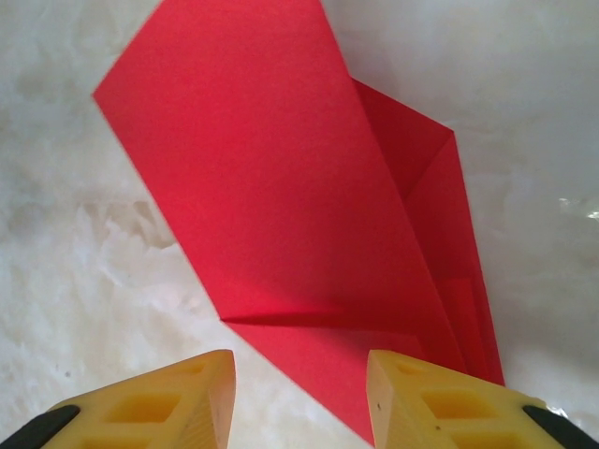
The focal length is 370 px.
Is it pixel [460, 214] or pixel [79, 240] that's closer to the camera? From the camera's viewpoint, the closer of pixel [460, 214] and pixel [79, 240] is pixel [460, 214].
What depth does the camera see the sheet @ [281, 187] at? Measured from the camera, the sheet @ [281, 187] is 3.9 inches away.
Can you measure pixel [51, 286] to pixel [416, 125]? Measured point to point, pixel [51, 286] and pixel [416, 125] are 8.0 inches apart.
I need to know: is pixel [416, 125] over 2.8 inches from the camera? yes
